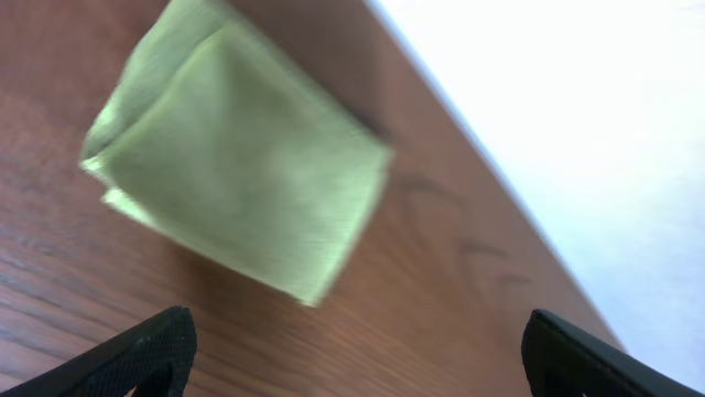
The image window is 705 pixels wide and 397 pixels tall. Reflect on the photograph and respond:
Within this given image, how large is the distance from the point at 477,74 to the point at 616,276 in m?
0.43

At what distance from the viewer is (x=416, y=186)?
328 mm

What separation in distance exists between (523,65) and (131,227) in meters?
0.33

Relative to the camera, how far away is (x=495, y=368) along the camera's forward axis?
0.43 meters

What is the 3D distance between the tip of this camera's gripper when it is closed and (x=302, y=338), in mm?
181

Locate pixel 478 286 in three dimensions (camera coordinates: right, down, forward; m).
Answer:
(0.138, 0.097, 0.400)

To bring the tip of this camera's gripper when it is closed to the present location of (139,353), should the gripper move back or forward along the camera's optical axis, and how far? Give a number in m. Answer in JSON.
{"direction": "back", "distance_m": 0.023}

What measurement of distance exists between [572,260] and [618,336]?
0.37 metres

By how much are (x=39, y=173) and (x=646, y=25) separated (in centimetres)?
38.2

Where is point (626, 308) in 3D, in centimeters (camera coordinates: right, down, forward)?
(48.8, 19.6, 63.8)

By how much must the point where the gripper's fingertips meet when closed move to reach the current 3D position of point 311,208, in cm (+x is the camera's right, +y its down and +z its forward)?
(-2.8, -2.7, 13.8)

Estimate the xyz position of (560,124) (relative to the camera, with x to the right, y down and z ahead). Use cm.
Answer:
(20.2, -7.4, 35.1)

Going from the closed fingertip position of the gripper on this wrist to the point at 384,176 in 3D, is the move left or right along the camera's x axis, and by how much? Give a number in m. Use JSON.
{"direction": "right", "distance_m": 0.026}

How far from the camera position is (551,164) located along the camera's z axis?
40.1 centimetres

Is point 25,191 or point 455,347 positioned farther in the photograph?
point 455,347

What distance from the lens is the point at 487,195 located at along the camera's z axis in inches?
15.90

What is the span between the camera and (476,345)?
1.328 ft

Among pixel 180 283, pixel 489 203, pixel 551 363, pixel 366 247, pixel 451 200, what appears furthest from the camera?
pixel 489 203

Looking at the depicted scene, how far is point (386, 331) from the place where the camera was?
31.2 cm

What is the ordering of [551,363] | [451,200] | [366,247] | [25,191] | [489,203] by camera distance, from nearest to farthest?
[551,363] < [25,191] < [366,247] < [451,200] < [489,203]

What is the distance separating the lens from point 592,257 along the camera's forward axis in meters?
0.53

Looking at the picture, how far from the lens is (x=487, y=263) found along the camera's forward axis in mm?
410

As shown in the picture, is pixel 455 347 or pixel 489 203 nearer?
pixel 455 347

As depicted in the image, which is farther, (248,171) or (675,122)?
(675,122)

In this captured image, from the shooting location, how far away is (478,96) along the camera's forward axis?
0.36 m

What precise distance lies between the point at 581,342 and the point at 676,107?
327 millimetres

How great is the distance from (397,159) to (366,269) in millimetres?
98
